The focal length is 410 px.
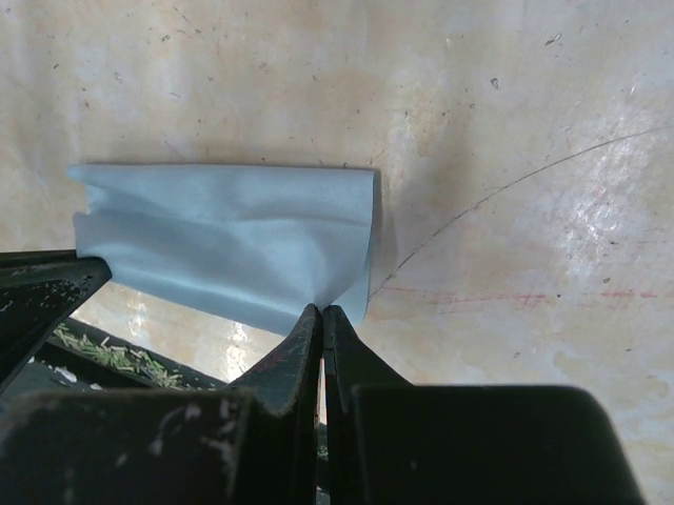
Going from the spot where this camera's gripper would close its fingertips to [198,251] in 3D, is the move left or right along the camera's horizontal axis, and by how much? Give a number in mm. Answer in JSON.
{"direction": "left", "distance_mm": 53}

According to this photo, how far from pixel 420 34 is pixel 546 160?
54 millimetres

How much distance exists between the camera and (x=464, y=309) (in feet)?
0.494

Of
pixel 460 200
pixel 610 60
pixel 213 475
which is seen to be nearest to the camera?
pixel 213 475

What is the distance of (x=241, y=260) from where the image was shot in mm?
164

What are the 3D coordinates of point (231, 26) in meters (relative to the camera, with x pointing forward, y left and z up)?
(0.142, 0.037, 0.080)

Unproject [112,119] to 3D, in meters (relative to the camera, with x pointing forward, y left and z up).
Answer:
(0.172, 0.095, 0.058)

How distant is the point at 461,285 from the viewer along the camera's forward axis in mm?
148

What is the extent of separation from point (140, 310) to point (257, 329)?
2.66 inches

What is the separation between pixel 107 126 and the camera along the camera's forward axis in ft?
0.571

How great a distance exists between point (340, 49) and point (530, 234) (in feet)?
0.281

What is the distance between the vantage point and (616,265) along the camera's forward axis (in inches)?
5.06

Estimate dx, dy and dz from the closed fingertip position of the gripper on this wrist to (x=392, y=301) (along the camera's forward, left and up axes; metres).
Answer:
(0.010, -0.025, 0.003)

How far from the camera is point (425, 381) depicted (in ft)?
0.548

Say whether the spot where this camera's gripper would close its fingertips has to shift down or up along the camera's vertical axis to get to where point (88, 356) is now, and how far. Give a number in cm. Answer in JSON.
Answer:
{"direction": "down", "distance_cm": 4.4}

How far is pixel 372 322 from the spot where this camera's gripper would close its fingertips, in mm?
25

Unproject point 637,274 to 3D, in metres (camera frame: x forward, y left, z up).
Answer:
(0.127, -0.094, -0.006)

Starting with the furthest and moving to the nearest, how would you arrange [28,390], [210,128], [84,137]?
[28,390], [84,137], [210,128]

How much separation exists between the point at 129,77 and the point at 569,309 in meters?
0.186

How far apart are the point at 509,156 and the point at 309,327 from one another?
81mm

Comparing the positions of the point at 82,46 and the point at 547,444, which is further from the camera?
the point at 82,46

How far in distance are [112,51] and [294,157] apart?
86 millimetres

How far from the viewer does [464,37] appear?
0.120 metres

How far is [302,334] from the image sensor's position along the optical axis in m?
0.110

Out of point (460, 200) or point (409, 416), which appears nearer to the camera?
point (409, 416)

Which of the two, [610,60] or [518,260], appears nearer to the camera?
[610,60]

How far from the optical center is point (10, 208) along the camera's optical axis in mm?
214
